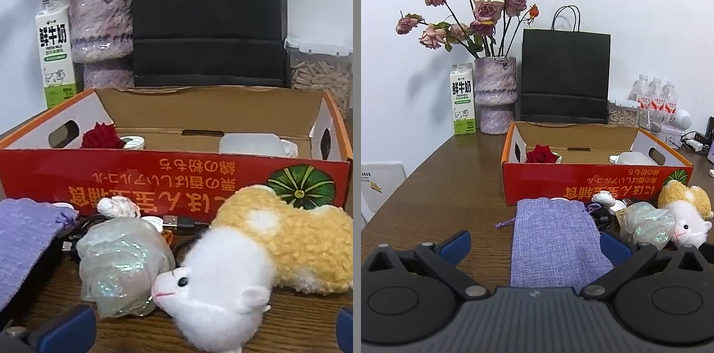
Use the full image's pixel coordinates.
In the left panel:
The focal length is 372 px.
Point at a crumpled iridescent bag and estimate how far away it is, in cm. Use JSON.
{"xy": [122, 260], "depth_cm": 20.9}
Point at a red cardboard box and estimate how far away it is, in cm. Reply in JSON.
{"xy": [167, 180], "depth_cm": 29.6}
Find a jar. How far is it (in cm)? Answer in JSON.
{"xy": [322, 71], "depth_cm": 53.2}
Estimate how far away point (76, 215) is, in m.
0.30
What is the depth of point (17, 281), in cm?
21.9
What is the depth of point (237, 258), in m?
0.21
